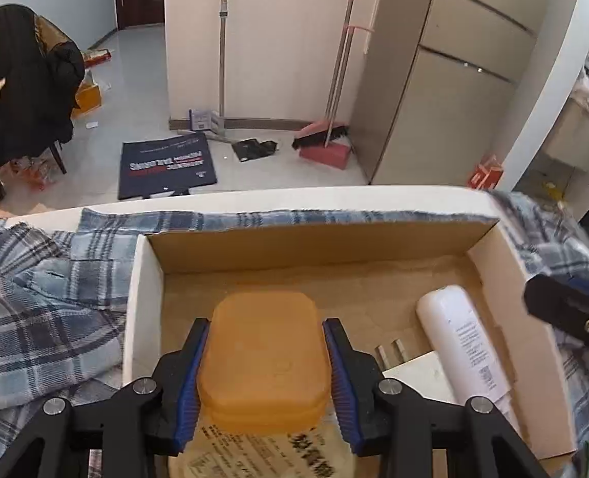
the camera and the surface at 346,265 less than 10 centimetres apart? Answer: no
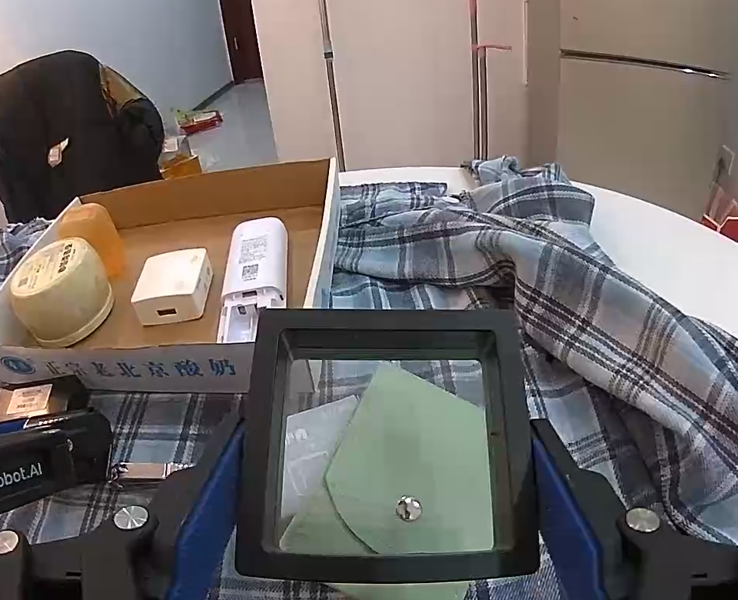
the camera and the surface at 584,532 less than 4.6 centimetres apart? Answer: no
